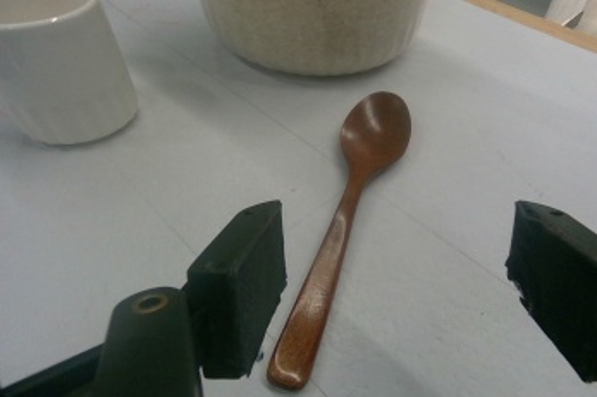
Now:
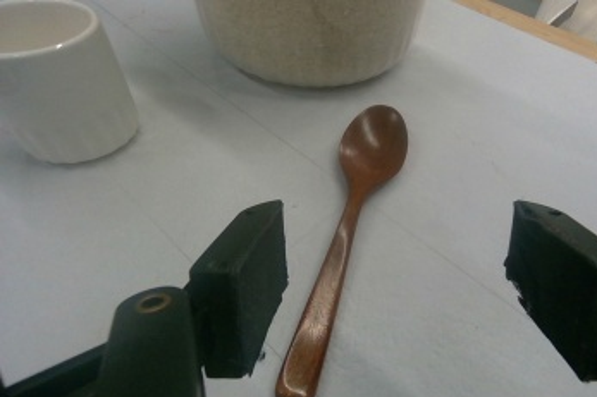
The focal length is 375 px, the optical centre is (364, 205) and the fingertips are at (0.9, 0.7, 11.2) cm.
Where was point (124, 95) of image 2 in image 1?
[123, 77]
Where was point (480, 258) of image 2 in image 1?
[485, 244]
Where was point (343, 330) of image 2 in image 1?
[340, 314]
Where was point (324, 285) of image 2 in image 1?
[322, 267]
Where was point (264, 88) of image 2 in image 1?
[266, 77]
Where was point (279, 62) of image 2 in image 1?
[281, 48]
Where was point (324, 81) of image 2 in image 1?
[326, 69]
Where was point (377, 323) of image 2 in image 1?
[377, 307]
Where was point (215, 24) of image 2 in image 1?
[217, 11]
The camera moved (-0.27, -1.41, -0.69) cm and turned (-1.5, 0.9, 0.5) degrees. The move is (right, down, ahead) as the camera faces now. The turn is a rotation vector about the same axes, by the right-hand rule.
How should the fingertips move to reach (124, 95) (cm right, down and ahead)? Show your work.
In image 1: (123, 77)
Lens distortion: small
Without the rotation = (123, 77) rotated by (1.5, -0.9, -0.5) degrees = (111, 67)
Shift in y = 67 − 95 = -28 px
Pixels from centre = 67 − 205 = -138 px
Depth = (focal length × move down − pixels from centre × move ahead) / shift = (375 × (-1.41) − (-138) × (-0.69)) / (-28) = (-528.75 − 95.22) / (-28) = -623.97 / (-28) = 22.3 cm
Right of the camera = (x − centre x) × depth / focal length = (124 − 364) × 22.3 / 375 = -14.3 cm
Down from the camera = (y − centre y) × depth / focal length = (95 − 205) × 22.3 / 375 = -6.5 cm
From the fingertips = (right, down, depth) − fingertips = (-14.3, -6.5, 22.3) − (0.9, 0.7, 11.2) = (-15.2, -7.2, 11.1) cm
Between the fingers? no
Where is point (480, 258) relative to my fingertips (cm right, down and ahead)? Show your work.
In image 1: (485, 244)
Lens distortion: small
Without the rotation = (485, 244) rotated by (1.5, -0.9, -0.5) degrees = (479, 233)
Shift in y = 233 − 258 = -25 px
Pixels from centre = 233 − 205 = 28 px
Depth = (focal length × move down − pixels from centre × move ahead) / shift = (375 × (-1.41) − 28 × (-0.69)) / (-25) = (-528.75 − (-19.32)) / (-25) = -509.43 / (-25) = 20.4 cm
Right of the camera = (x − centre x) × depth / focal length = (480 − 364) × 20.4 / 375 = 6.3 cm
Down from the camera = (y − centre y) × depth / focal length = (258 − 205) × 20.4 / 375 = 2.9 cm
From the fingertips = (right, down, depth) − fingertips = (6.3, 2.9, 20.4) − (0.9, 0.7, 11.2) = (5.4, 2.2, 9.2) cm
Between the fingers? no
